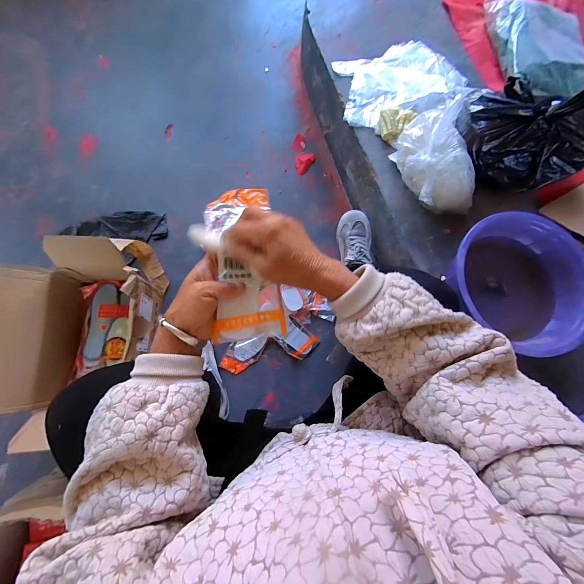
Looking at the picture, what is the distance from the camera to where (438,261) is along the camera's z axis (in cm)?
64.1

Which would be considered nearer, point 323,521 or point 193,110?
point 323,521

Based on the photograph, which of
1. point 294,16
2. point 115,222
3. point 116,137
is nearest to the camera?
point 115,222

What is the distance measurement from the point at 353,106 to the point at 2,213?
3.407 ft

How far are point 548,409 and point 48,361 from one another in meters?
0.77

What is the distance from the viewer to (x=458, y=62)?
29.95 inches

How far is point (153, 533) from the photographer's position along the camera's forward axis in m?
0.22

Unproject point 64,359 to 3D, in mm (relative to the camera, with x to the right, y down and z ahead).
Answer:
(-494, 147, 584)

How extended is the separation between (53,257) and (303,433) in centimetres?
60.6

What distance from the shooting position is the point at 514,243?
584 millimetres

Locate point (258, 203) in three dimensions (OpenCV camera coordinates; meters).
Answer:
(-0.048, -0.127, 0.386)

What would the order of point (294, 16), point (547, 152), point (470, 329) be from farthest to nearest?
point (294, 16), point (547, 152), point (470, 329)

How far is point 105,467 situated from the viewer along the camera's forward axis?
0.770 feet

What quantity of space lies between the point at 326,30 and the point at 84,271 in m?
0.92

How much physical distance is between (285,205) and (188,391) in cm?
68.2

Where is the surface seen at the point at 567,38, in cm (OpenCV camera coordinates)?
(76.2, -70.2, 74.4)

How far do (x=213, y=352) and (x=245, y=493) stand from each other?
1.717 ft

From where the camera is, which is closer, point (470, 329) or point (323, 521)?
point (323, 521)

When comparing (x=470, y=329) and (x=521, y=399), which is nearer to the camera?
(x=521, y=399)

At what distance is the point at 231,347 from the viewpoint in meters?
0.73

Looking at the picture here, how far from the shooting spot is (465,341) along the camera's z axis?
0.854 feet

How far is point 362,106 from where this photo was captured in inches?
27.92

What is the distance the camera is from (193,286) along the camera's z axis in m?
0.29
